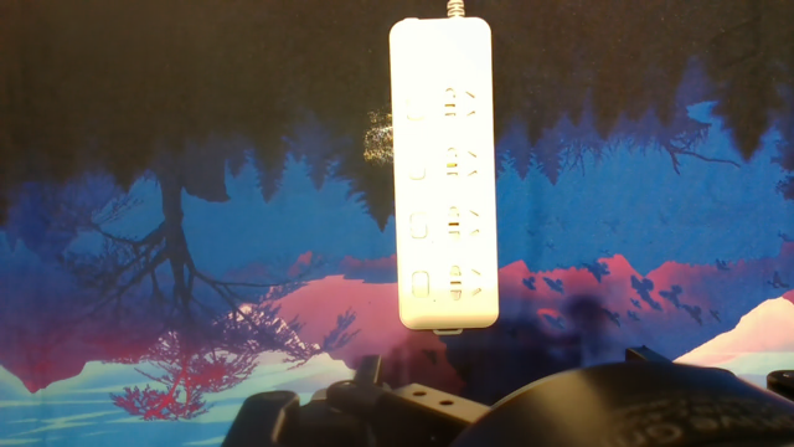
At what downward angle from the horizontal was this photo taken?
approx. 88 degrees
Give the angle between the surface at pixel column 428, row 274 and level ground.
approx. 3 degrees
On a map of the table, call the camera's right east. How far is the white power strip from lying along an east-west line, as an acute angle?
approx. 88 degrees
